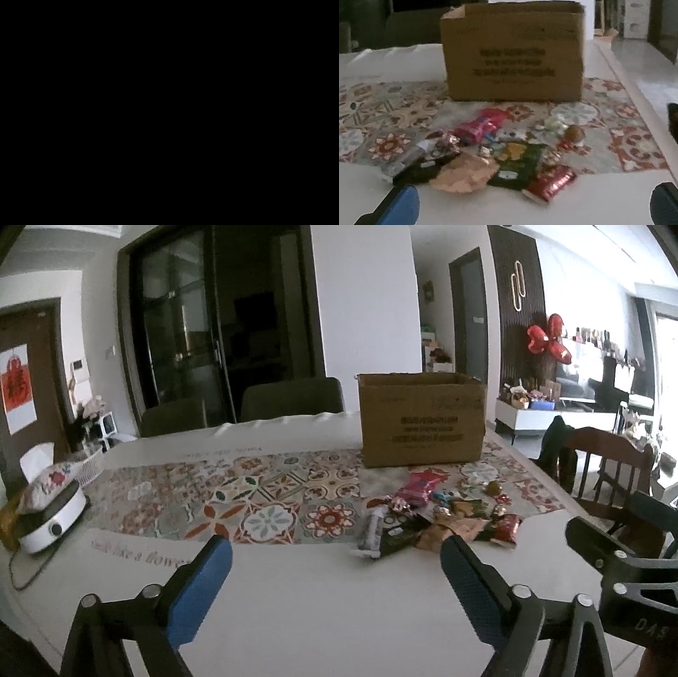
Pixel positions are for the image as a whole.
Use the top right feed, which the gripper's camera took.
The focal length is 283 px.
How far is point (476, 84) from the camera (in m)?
0.471
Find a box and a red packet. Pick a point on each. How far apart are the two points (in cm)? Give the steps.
Box: at (515, 51), depth: about 43.6 cm
Red packet: at (549, 185), depth: about 28.1 cm
Offset in the image plane: about 17.1 cm
Depth offset = 43.6 - 28.1 = 15.5 cm
Distance = sqrt(offset in the image plane^2 + depth offset^2) = sqrt(17.1^2 + 15.5^2) = 23.1 cm
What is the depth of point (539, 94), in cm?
47.2
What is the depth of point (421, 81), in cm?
57.8
